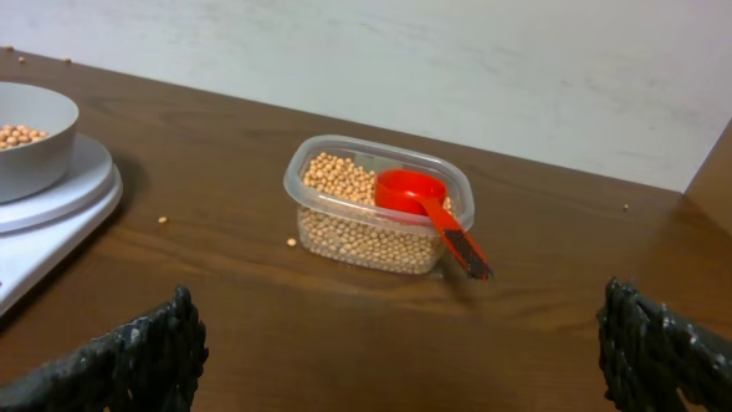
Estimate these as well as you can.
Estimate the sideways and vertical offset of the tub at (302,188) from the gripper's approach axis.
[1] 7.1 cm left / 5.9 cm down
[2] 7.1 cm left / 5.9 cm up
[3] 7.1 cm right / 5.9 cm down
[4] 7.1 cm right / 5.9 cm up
[1] 7.1 cm left / 5.9 cm down
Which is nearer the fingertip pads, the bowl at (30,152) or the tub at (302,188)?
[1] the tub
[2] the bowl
[1] the tub
